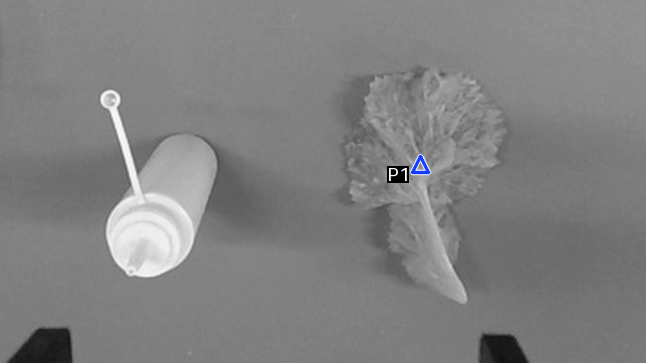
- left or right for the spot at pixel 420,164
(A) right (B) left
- A
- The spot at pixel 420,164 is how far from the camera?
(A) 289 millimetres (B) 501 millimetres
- B
